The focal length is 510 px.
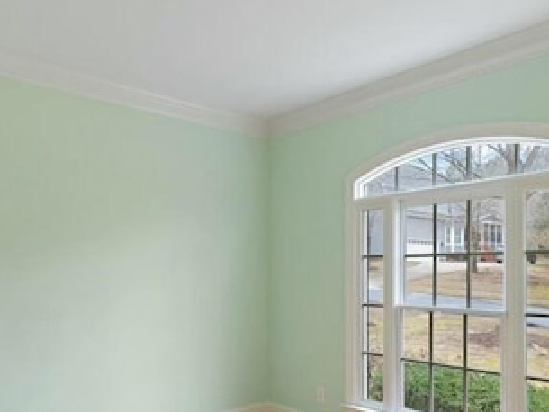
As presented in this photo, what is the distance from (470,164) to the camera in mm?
3371

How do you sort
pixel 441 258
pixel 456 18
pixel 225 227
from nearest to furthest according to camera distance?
pixel 456 18 → pixel 441 258 → pixel 225 227

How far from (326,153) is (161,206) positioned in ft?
4.55

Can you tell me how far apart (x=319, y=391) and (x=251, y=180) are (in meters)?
1.91

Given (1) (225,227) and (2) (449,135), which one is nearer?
(2) (449,135)

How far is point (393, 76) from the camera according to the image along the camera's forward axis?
3706 mm

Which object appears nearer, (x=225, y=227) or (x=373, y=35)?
(x=373, y=35)

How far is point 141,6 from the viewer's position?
275 centimetres

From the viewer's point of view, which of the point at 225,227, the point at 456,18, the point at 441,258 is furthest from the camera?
the point at 225,227

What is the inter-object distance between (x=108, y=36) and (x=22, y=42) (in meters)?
0.53

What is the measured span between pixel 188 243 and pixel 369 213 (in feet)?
4.78

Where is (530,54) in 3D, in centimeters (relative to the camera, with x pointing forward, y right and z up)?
(308, 145, 83)

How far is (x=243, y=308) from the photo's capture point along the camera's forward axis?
443 cm

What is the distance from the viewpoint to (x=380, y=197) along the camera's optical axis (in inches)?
150

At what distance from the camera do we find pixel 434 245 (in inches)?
138

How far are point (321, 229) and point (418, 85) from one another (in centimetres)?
130

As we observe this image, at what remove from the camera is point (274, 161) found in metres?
4.72

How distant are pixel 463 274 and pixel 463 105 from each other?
1.07m

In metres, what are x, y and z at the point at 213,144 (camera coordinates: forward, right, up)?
(4.40, -0.51, 0.49)

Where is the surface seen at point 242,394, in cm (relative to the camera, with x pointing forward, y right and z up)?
(431, -28, -167)

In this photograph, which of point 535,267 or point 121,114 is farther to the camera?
point 121,114

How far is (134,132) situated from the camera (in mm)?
3925

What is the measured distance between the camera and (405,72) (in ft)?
11.9
